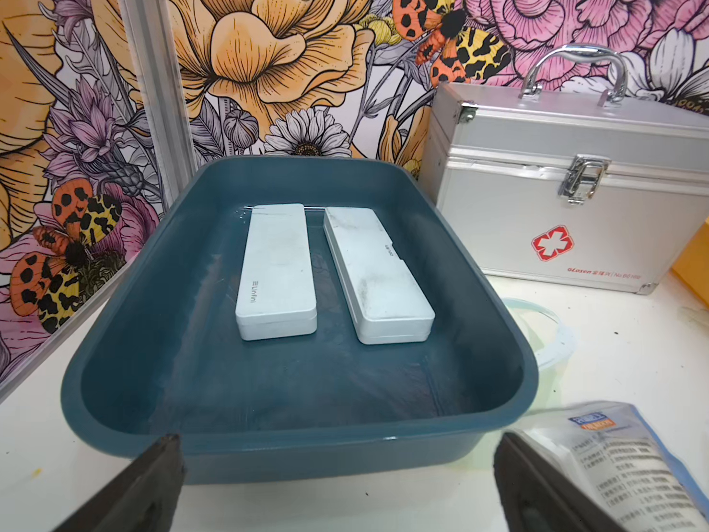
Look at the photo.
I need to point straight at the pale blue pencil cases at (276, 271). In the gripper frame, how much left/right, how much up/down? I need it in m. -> Left: 0.060 meters and down: 0.044 meters.
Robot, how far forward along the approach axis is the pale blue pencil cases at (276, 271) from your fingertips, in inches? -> About 7.8 inches.
